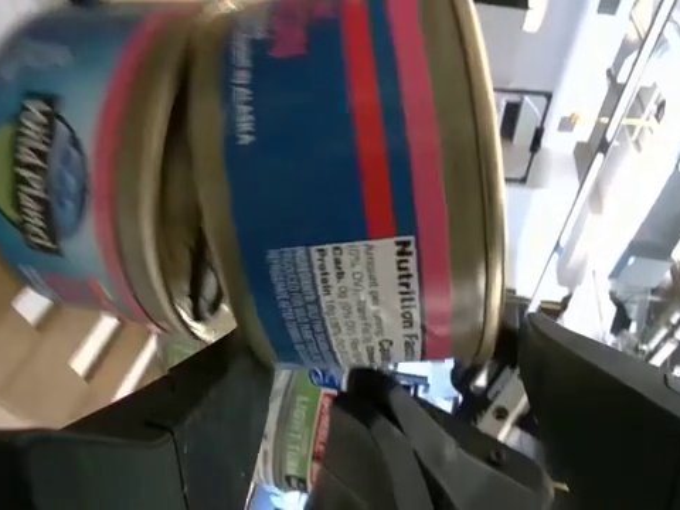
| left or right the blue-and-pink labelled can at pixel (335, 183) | Left. |
